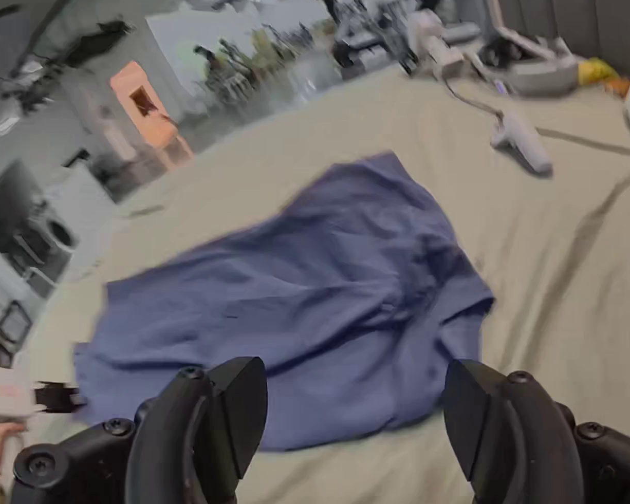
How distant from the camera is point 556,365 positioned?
5.80 inches

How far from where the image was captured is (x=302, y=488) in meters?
0.175

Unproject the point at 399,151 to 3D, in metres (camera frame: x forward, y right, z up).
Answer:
(0.422, 0.129, 0.156)

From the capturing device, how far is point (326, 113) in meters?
0.716

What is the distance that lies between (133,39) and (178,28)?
3.876 feet

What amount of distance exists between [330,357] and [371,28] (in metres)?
4.143

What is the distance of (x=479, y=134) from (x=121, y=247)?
34.91 inches

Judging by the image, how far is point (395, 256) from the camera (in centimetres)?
27.1

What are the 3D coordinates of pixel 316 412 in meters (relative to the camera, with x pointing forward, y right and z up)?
(0.215, -0.003, -0.130)

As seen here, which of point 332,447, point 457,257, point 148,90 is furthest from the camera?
point 148,90

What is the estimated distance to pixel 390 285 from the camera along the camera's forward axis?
25.2cm

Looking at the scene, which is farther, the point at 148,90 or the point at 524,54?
the point at 148,90

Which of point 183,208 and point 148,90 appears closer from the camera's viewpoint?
point 183,208

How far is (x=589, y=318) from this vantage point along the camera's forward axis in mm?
150

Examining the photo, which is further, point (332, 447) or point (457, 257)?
point (457, 257)

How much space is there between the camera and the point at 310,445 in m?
0.197

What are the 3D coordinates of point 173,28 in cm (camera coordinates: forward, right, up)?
(525.3, -372.6, 530.0)

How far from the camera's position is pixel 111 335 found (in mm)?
437

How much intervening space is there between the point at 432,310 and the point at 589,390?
0.459 feet

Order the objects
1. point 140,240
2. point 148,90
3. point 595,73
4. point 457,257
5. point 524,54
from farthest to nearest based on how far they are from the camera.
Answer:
1. point 148,90
2. point 140,240
3. point 524,54
4. point 595,73
5. point 457,257

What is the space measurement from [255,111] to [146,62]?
15.581ft

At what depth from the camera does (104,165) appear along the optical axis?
252.47 inches

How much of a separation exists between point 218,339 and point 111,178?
338.35 inches
